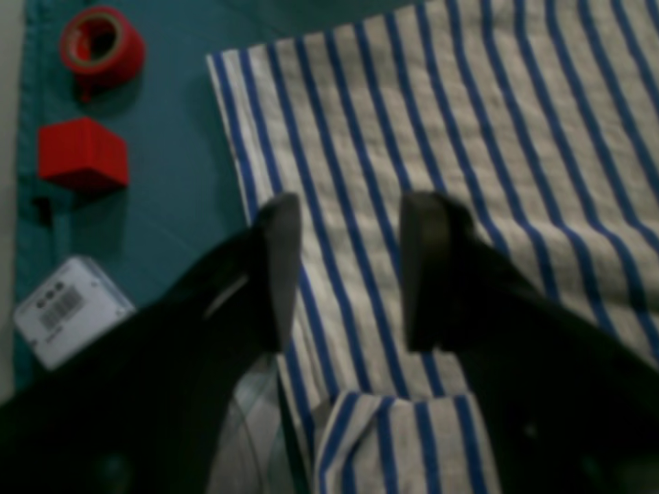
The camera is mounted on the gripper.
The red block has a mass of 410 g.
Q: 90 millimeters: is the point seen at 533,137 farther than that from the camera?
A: yes
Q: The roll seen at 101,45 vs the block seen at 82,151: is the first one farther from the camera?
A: yes
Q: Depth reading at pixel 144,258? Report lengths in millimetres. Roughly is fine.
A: around 230 millimeters
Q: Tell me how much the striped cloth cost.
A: Can't tell from the photo.
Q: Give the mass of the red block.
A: The red block has a mass of 410 g.
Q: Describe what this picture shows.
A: Two dark gripper fingers reach over a white cloth with blue stripes, with a red ring-shaped object, a red block and a white box-like object with a printed black code lying to the left.
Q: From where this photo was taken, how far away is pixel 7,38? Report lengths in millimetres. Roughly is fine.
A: around 286 millimeters
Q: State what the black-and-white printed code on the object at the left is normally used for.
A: It is normally scanned by a camera or reader to identify or locate something.
